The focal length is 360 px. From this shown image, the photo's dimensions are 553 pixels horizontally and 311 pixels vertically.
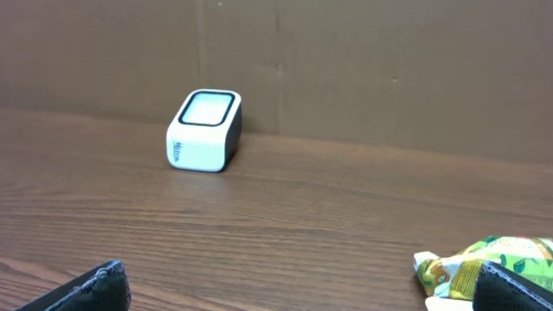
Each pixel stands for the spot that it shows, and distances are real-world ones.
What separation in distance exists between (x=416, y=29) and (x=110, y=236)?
50.4cm

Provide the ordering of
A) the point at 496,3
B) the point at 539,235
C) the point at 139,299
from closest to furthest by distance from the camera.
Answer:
the point at 139,299 < the point at 539,235 < the point at 496,3

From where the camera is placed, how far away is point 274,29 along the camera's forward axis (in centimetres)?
59.7

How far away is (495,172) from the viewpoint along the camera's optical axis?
0.524 meters

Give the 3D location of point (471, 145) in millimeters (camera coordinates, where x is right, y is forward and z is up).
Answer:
(326, 574, 17)

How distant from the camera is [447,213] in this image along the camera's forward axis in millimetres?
434

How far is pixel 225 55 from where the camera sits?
0.640m

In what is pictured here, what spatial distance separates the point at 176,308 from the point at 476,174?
1.480ft

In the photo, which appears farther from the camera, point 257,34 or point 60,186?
point 257,34

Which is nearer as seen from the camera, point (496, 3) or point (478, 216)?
point (478, 216)

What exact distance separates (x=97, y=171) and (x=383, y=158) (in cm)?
43.8

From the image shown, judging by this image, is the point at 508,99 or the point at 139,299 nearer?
the point at 139,299

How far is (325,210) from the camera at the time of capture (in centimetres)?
44.6

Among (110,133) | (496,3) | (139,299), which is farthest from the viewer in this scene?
(110,133)

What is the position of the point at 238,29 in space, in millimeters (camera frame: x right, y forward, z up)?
(-63, 614, 217)

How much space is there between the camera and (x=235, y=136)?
1.903 ft

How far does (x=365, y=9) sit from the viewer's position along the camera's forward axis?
1.783 ft

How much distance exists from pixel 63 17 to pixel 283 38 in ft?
1.426

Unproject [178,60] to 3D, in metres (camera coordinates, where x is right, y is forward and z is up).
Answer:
(-0.180, 0.669, 0.176)

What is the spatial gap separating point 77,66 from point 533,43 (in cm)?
81.0

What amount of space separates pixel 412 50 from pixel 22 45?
761 millimetres

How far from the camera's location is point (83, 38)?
707mm

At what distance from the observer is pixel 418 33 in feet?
1.753
